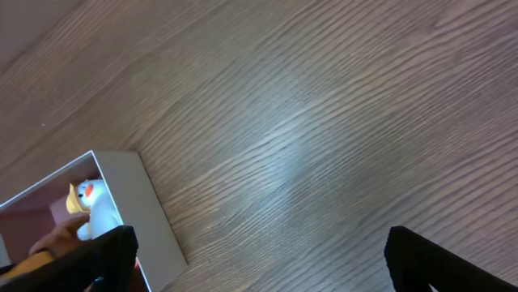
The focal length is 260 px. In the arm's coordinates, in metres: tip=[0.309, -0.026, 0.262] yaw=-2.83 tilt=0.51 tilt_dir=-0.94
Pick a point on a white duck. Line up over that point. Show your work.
White duck: pixel (95, 212)
Going straight down, the gripper lands at: (291, 182)
Error right in the image ≈ -0.253 m
Error up in the image ≈ -0.042 m
Image right, in the arm's axes = (cos(yaw), sin(yaw)) = (cos(-2.83), sin(-2.83)) = (-0.952, -0.307)
Image up, in the arm's axes = (-sin(yaw), cos(yaw)) = (0.307, -0.952)
Move = error right · image right + error up · image up = -0.253 · (-0.952, -0.307) + (-0.042) · (0.307, -0.952) = (0.228, 0.118) m
Target = tip + move = (0.309, -0.026) + (0.228, 0.118) = (0.537, 0.092) m
Length of the move = √(0.228² + 0.118²) = 0.257 m
Already lined up (within 0.02 m)? 0.257 ≥ 0.02, so no
